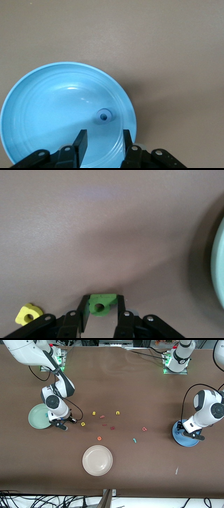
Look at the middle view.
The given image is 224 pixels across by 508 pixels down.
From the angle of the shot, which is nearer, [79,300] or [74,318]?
[74,318]

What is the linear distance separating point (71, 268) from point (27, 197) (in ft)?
0.28

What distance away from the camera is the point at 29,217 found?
0.14 meters

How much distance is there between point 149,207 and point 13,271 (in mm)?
166

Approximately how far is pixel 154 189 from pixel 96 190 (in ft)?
0.20

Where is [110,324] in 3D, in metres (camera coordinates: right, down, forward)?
(-0.003, 0.086, 0.166)

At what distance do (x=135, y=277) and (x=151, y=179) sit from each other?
0.350ft

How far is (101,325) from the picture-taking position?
0.17 metres

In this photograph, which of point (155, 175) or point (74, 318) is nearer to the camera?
point (74, 318)

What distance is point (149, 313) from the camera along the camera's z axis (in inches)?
6.47

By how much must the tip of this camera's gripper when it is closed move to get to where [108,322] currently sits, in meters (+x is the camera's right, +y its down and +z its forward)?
(0.006, 0.024, 0.001)

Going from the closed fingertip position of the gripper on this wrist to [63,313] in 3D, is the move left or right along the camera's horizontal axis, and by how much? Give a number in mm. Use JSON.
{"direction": "left", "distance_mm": 48}

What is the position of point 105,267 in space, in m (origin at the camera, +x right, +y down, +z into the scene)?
(-0.008, 0.015, 0.153)

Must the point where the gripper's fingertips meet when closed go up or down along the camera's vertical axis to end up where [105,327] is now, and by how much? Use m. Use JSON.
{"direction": "down", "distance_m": 0.030}

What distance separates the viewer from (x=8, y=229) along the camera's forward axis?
5.64 inches

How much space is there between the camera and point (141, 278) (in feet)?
0.51

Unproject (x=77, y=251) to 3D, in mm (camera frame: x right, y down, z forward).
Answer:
(-39, -3, 149)

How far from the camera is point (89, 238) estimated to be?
0.482ft

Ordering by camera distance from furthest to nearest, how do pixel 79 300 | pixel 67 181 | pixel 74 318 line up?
pixel 79 300 → pixel 67 181 → pixel 74 318

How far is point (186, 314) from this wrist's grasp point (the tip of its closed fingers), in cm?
10.2

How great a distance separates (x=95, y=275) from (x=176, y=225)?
0.348ft

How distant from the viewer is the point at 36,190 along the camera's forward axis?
13.7 centimetres

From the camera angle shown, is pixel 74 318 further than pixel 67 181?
No

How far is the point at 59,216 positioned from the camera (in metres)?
0.14

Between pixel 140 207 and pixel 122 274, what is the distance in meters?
0.08

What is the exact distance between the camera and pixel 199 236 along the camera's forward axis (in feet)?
0.49

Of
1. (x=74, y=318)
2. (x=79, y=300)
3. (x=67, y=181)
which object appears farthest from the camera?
(x=79, y=300)
